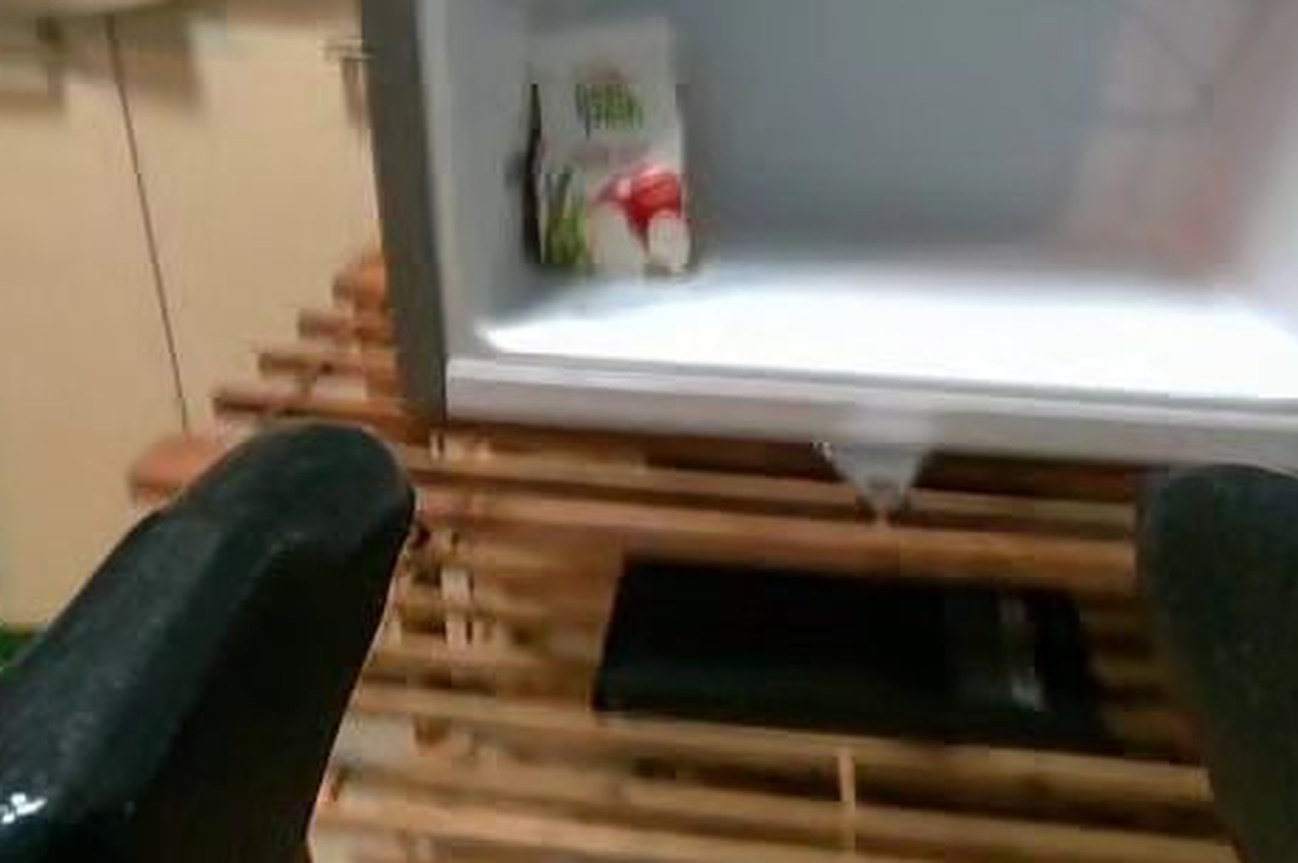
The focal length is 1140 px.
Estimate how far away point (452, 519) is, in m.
0.43
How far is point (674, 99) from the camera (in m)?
0.53
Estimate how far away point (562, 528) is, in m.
0.43
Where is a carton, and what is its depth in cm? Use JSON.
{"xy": [609, 147], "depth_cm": 52.7}
